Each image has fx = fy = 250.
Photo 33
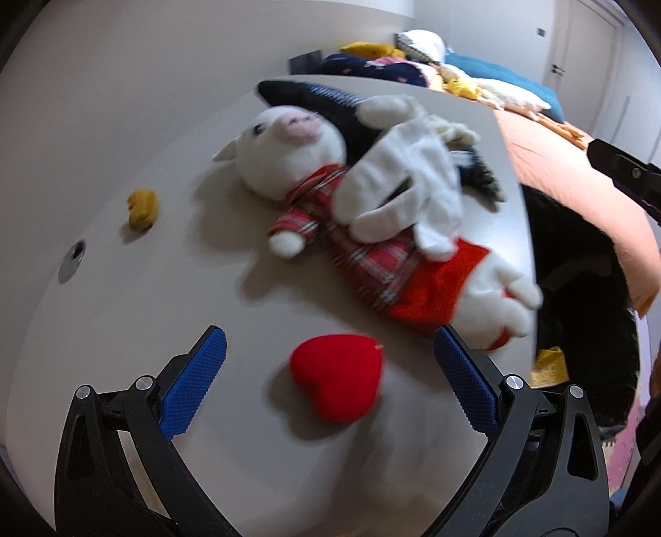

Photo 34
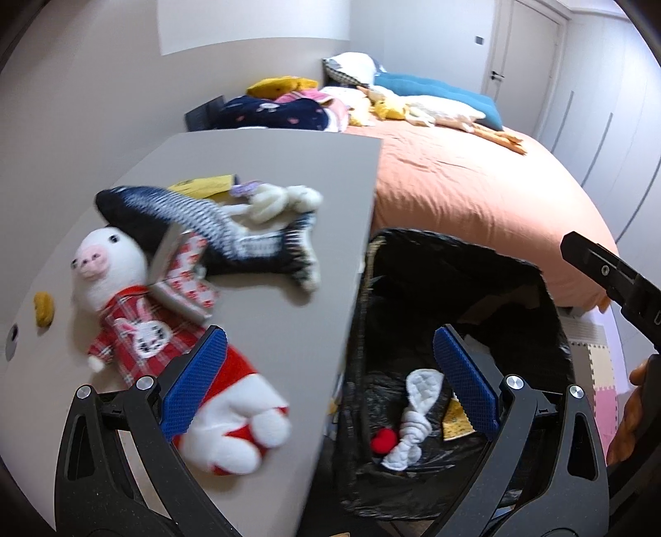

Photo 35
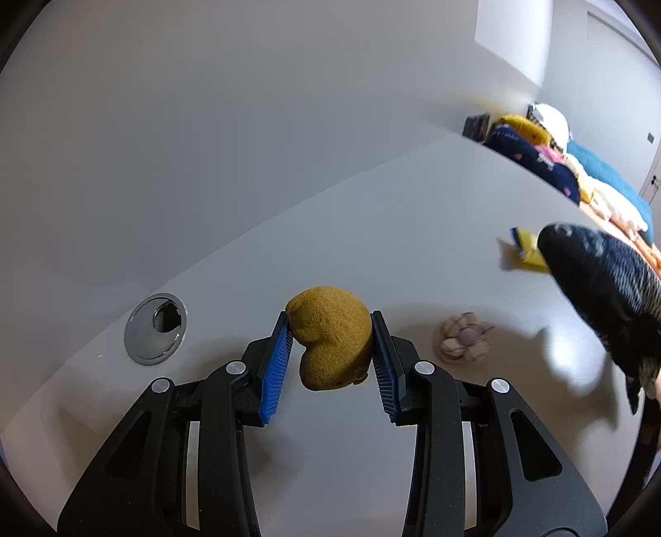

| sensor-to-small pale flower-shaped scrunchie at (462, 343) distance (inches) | 6.4 |
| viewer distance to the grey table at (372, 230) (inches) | 9.4 |
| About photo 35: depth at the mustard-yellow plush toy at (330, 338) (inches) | 3.8 |
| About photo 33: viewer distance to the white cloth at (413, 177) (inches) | 5.3 |
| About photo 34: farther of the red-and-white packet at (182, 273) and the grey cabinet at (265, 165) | grey cabinet |
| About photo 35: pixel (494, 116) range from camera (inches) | 21.6 |
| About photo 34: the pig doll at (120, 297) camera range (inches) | 5.8 |
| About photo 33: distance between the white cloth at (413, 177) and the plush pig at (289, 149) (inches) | 3.2 |
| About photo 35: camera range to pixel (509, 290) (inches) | 7.6 |
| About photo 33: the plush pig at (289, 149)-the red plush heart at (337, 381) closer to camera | red plush heart |
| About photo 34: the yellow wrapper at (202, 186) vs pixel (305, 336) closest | pixel (305, 336) |
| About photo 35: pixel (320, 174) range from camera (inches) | 9.8 |
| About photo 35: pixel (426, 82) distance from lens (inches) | 10.5 |
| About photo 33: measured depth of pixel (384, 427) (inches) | 4.4 |
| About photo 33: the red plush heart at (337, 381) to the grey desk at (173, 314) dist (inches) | 4.9 |
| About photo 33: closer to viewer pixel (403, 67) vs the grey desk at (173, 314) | grey desk at (173, 314) |
